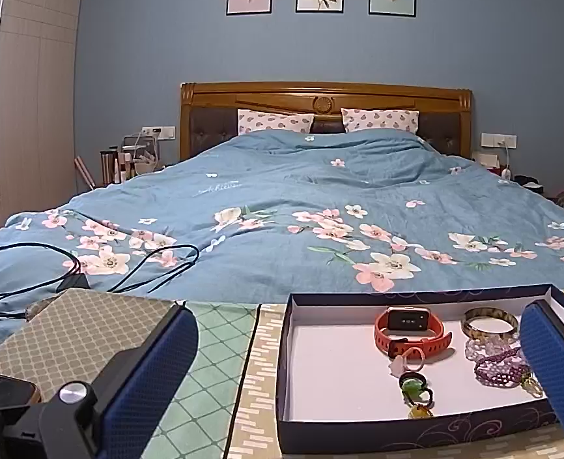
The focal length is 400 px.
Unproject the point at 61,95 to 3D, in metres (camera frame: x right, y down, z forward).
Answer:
(-1.624, -0.886, 2.448)

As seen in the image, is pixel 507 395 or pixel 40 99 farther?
pixel 40 99

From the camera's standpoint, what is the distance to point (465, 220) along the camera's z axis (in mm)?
1084

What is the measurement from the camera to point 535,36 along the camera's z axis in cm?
202.4

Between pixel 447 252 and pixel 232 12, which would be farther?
pixel 232 12

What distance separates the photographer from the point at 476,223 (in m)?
1.050

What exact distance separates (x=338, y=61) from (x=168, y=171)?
1293mm

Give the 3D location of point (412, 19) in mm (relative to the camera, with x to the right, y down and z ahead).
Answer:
(771, -1296, 2142)

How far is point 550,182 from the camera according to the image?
229.5 cm

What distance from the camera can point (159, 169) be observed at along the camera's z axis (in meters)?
2.575

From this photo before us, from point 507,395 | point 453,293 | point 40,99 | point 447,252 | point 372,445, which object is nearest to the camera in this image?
point 372,445

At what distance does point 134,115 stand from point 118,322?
98.18 inches

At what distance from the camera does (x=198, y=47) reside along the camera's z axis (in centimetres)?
238.7

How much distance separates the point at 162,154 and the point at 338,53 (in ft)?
4.367

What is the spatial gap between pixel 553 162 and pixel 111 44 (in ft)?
10.578

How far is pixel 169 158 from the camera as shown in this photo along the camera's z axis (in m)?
2.615

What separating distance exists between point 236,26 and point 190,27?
0.318 m

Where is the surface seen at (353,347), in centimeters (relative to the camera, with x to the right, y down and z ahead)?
(6.3, 11.1, 36.1)

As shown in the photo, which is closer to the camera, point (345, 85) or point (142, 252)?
point (142, 252)

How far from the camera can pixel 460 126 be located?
86.49 inches

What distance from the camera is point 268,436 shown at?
258mm

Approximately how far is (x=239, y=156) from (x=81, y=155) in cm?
155.6

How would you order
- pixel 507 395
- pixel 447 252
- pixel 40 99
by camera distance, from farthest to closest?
1. pixel 40 99
2. pixel 447 252
3. pixel 507 395
